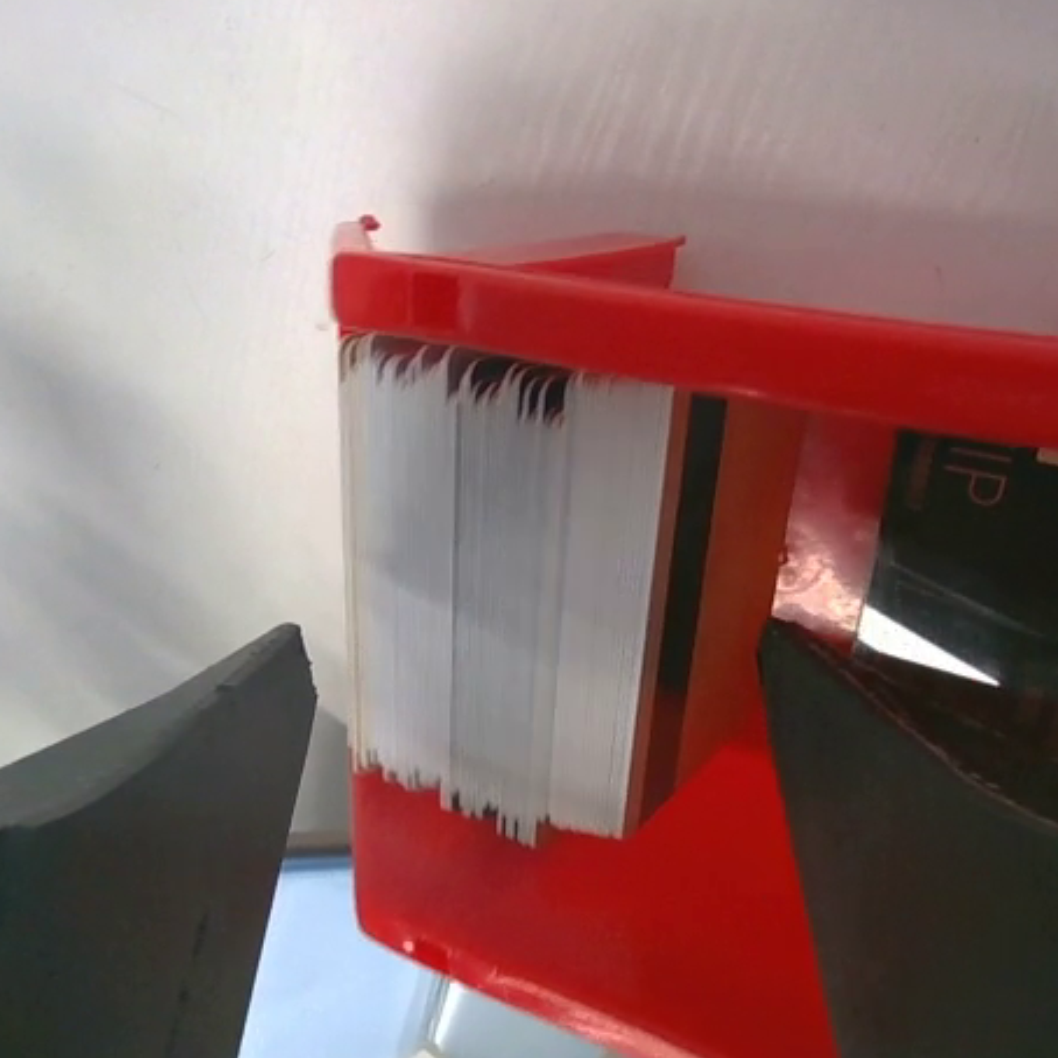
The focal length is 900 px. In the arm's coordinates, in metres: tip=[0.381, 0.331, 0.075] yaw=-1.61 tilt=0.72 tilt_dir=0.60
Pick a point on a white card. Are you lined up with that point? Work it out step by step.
White card: at (499, 595)
Spot straight below the gripper: (547, 631)
Offset right in the picture ~ -0.009 m
Offset up in the picture ~ 0.005 m
Picture right, in the arm's axes = (cos(yaw), sin(yaw)) = (cos(-1.61), sin(-1.61)) = (-0.039, -0.999)
Picture up, in the arm's axes = (-sin(yaw), cos(yaw)) = (0.999, -0.039)
Move = offset right * picture right + offset up * picture up = -0.009 * (-0.039, -0.999) + 0.005 * (0.999, -0.039) = (0.005, 0.009) m
Target = tip + move = (0.381, 0.331) + (0.005, 0.009) = (0.386, 0.340) m
Length of the move = sqrt(0.005**2 + 0.009**2) = 0.010 m
Lined up (within 0.02 m)? 0.010 < 0.02, so yes
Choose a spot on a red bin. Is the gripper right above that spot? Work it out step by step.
Red bin: at (847, 348)
Spot straight below the gripper: (547, 631)
Offset right in the picture ~ 0.048 m
Offset up in the picture ~ 0.053 m
Picture right, in the arm's axes = (cos(yaw), sin(yaw)) = (cos(-1.61), sin(-1.61)) = (-0.039, -0.999)
Picture up, in the arm's axes = (-sin(yaw), cos(yaw)) = (0.999, -0.039)
Move = offset right * picture right + offset up * picture up = 0.048 * (-0.039, -0.999) + 0.053 * (0.999, -0.039) = (0.051, -0.050) m
Target = tip + move = (0.381, 0.331) + (0.051, -0.050) = (0.432, 0.281) m
Length of the move = sqrt(0.051**2 + (-0.050)**2) = 0.071 m
Lined up (within 0.02 m)? 0.071 >= 0.02, so no
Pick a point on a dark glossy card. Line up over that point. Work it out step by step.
Dark glossy card: at (1033, 569)
Spot straight below the gripper: (547, 631)
Offset right in the picture ~ 0.070 m
Offset up in the picture ~ 0.013 m
Picture right, in the arm's axes = (cos(yaw), sin(yaw)) = (cos(-1.61), sin(-1.61)) = (-0.039, -0.999)
Picture up, in the arm's axes = (-sin(yaw), cos(yaw)) = (0.999, -0.039)
Move = offset right * picture right + offset up * picture up = 0.070 * (-0.039, -0.999) + 0.013 * (0.999, -0.039) = (0.010, -0.070) m
Target = tip + move = (0.381, 0.331) + (0.010, -0.070) = (0.391, 0.261) m
Length of the move = sqrt(0.010**2 + (-0.070)**2) = 0.071 m
Lined up to begin with (within 0.02 m)? 0.071 >= 0.02, so no
